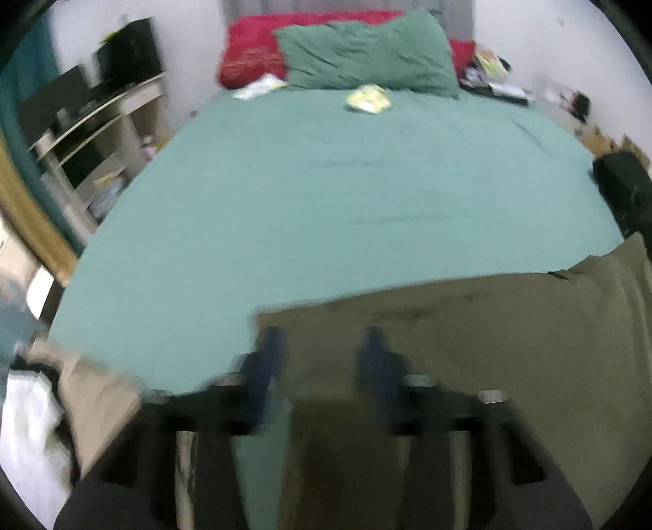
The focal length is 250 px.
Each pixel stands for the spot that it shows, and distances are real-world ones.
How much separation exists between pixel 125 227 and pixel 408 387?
46.1cm

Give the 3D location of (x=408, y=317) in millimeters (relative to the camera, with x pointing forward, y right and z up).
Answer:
(189, 69, -39)

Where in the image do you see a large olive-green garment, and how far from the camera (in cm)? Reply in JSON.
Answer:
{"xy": [489, 347], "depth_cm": 16.2}

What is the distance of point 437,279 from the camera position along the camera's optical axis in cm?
22.0

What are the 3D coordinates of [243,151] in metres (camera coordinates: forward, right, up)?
(0.430, -0.145, 0.221)

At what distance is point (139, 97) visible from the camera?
84.7 centimetres

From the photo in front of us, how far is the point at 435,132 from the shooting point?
0.426 meters

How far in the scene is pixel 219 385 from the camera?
0.242ft

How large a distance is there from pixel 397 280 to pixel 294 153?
289mm

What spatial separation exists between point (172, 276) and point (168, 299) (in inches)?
1.23

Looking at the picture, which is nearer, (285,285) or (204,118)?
(285,285)

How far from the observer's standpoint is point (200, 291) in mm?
233

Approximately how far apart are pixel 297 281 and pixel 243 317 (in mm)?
60

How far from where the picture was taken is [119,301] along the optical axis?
23.5cm

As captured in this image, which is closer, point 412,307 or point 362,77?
point 412,307

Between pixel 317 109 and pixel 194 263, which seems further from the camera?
pixel 317 109

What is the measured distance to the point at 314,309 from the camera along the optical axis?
21.1 centimetres

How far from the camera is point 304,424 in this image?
149 millimetres

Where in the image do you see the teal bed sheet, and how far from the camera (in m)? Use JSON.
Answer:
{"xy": [326, 204], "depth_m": 0.301}
